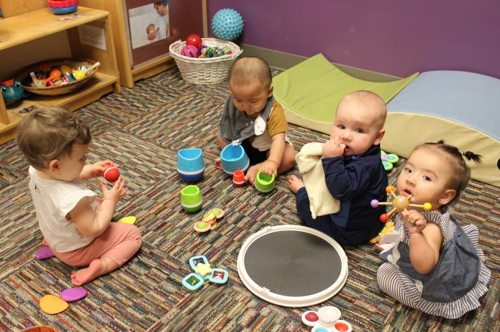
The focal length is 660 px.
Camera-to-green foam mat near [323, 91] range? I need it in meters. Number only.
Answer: 3.06
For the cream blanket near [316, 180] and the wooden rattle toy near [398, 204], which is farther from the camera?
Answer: cream blanket
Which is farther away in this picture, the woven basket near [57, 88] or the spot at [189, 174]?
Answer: woven basket near [57, 88]
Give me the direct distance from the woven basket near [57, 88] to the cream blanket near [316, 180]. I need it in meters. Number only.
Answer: 1.33
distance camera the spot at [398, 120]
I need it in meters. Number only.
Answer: 2.61
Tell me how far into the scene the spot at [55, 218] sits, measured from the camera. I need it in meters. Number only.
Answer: 2.01
